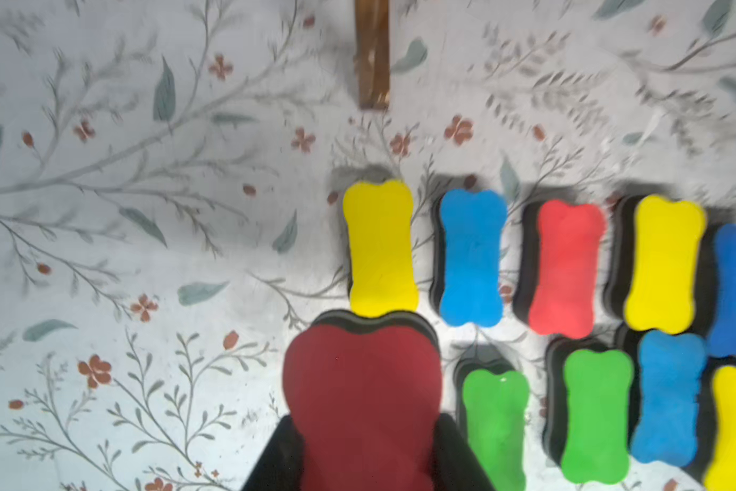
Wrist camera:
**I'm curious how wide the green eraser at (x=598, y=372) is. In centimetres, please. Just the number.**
3.4

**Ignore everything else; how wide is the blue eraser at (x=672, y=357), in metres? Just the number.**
0.032

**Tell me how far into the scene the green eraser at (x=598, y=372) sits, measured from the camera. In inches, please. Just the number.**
7.8

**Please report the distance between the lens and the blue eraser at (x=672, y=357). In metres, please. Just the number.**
0.198

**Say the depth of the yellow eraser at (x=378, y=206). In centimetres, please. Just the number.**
19.3

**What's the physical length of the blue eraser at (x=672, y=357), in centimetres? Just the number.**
6.7

